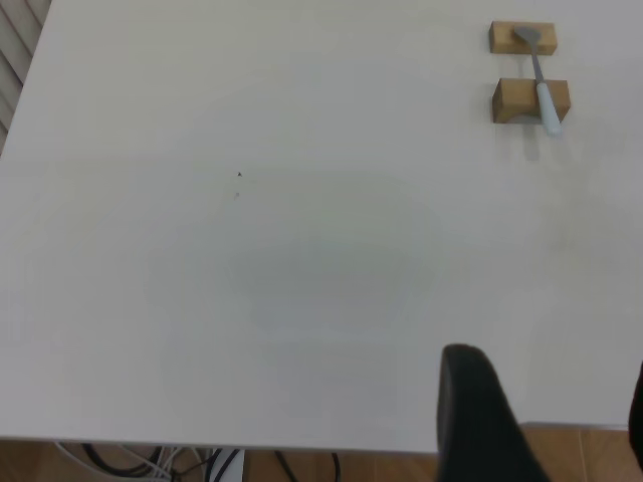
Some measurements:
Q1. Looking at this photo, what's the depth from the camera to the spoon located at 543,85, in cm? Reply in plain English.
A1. Looks like 55.5 cm.

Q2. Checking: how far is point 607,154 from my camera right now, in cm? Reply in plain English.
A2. 56.6 cm from the camera.

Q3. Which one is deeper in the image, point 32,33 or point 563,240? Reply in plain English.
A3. The more distant is point 32,33.

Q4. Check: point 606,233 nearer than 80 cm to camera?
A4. Yes.

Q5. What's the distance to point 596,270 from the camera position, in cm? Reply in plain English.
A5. Approximately 51.5 cm.

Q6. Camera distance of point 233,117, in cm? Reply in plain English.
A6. About 58.5 cm.

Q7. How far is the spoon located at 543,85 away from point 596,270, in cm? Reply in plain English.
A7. Around 17.2 cm.

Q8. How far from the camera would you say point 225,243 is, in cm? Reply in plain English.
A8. Around 52.6 cm.

